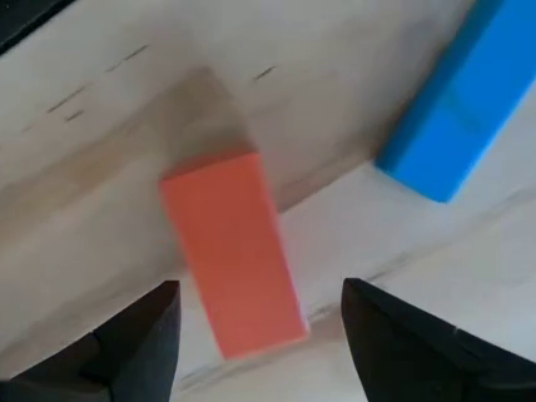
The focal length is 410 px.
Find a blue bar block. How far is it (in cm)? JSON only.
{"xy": [481, 87], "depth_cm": 12.2}
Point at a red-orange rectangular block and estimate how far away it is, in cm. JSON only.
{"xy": [236, 254], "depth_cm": 11.9}
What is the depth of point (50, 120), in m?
0.135
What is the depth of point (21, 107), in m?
0.134
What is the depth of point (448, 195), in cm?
13.2
